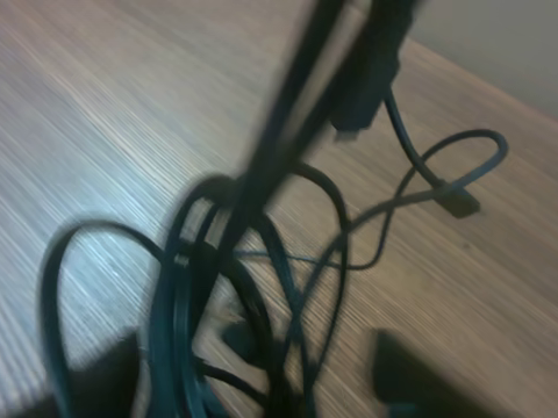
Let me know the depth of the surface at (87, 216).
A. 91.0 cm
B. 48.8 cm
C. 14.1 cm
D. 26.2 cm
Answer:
D
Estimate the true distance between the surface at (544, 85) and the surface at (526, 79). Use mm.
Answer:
19 mm
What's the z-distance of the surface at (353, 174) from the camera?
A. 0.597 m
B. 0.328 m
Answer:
B
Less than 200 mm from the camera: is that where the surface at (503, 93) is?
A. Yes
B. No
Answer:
B
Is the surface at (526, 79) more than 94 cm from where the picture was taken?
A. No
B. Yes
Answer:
A
